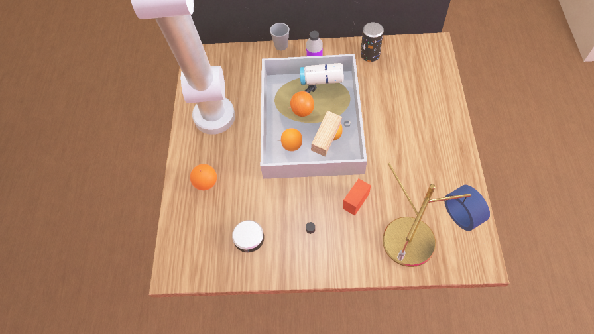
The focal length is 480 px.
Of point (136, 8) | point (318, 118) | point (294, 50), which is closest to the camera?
point (136, 8)

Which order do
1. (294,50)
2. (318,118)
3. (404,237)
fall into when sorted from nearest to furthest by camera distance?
(404,237) < (318,118) < (294,50)

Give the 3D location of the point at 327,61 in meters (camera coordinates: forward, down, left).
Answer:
(1.569, -0.341, -0.098)

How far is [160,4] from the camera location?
982 millimetres

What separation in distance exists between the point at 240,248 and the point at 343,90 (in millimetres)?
603

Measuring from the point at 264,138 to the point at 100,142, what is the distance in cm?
155.8

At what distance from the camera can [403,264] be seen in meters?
1.266

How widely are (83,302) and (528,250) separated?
2073 mm

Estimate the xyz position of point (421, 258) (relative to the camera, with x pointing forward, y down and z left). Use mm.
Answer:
(1270, 241, -327)

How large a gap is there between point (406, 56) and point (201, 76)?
2.381 feet

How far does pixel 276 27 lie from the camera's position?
1.643 metres

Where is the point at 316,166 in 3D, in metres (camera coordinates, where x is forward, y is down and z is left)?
(1.372, -0.001, -0.056)

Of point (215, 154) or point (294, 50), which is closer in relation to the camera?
point (215, 154)

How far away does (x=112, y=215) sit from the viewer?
7.996 feet

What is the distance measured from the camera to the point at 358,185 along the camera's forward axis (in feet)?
4.382

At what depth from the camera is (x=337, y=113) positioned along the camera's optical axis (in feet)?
4.783

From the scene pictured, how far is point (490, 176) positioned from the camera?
8.023 ft

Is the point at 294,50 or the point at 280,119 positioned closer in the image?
the point at 280,119

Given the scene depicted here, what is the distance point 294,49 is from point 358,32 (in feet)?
0.966

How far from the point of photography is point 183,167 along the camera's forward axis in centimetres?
145.8

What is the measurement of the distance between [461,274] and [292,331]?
1064 millimetres

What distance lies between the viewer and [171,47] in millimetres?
1162

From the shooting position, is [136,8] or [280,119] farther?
[280,119]
